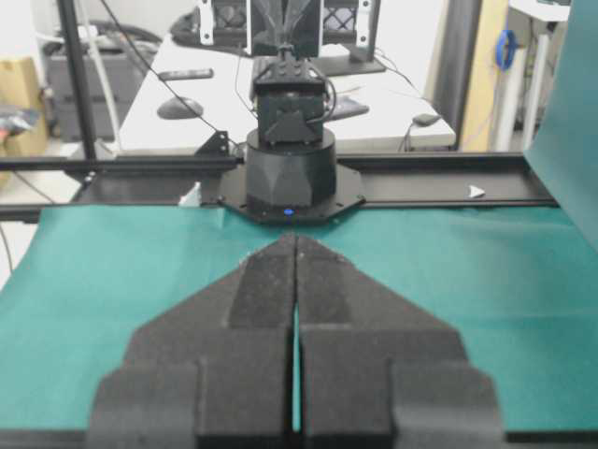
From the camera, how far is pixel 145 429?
7.8 cm

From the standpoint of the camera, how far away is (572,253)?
721 mm

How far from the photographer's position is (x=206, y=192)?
2.835 feet

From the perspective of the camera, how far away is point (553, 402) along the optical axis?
51.2cm

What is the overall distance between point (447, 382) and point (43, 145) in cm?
366.6

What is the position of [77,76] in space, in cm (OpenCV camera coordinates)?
(-34.2, -24.7, 95.2)

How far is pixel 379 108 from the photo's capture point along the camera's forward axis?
1.19m

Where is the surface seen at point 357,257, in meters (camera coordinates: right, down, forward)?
(0.073, 0.028, 0.711)

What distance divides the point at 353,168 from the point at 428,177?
0.372 ft

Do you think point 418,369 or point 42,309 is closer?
point 418,369

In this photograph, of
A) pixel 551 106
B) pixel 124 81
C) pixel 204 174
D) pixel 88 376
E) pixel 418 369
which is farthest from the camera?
pixel 124 81

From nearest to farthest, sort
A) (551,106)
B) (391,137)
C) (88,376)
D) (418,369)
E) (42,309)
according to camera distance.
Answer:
1. (418,369)
2. (88,376)
3. (42,309)
4. (551,106)
5. (391,137)

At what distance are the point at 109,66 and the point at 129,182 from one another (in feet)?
8.12

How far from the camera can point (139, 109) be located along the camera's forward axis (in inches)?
46.56

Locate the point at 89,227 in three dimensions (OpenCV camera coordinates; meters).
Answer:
(-0.259, -0.007, 0.764)

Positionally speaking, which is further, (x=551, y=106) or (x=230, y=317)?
(x=551, y=106)

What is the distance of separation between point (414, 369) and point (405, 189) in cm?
80.8

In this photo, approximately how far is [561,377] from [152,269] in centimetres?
43.0

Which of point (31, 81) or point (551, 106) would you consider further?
point (31, 81)

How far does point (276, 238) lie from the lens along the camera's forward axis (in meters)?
0.74

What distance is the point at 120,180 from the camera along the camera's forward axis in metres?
0.90

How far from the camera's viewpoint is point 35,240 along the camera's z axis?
0.74 metres
